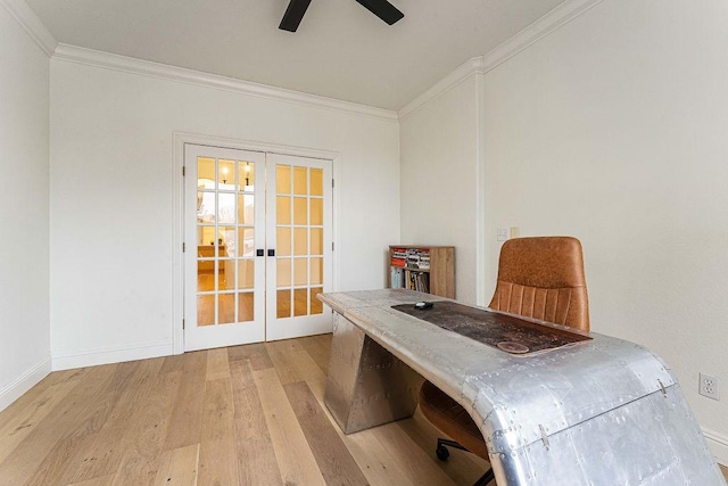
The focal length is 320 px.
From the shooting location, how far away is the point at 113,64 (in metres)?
2.65

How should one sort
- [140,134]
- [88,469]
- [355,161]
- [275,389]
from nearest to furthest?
1. [88,469]
2. [275,389]
3. [140,134]
4. [355,161]

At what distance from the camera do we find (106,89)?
2.66 metres

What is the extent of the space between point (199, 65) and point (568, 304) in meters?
3.29

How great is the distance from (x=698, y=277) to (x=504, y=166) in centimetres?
141

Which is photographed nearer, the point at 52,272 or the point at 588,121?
the point at 588,121

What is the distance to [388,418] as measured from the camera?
1.80m

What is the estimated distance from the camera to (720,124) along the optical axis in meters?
1.51

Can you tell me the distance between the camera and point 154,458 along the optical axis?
59.6 inches

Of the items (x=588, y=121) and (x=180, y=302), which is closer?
(x=588, y=121)

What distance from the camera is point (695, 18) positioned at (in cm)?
159

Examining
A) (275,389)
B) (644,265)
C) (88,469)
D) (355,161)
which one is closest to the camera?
(88,469)

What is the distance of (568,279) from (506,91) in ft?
6.16

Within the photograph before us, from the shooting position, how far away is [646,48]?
176 centimetres

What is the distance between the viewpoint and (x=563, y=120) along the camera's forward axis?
85.8 inches

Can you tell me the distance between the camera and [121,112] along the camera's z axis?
106 inches

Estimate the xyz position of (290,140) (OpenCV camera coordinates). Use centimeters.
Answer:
(-78, -108, 336)

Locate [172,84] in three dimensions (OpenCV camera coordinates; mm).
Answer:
(-1741, -1436, 2881)

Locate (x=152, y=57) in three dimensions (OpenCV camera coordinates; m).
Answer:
(-1.78, -1.57, 2.68)

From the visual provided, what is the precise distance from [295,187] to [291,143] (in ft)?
1.48

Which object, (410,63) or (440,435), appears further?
(410,63)

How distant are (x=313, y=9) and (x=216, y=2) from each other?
63cm

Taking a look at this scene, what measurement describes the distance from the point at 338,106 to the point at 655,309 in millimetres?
3238
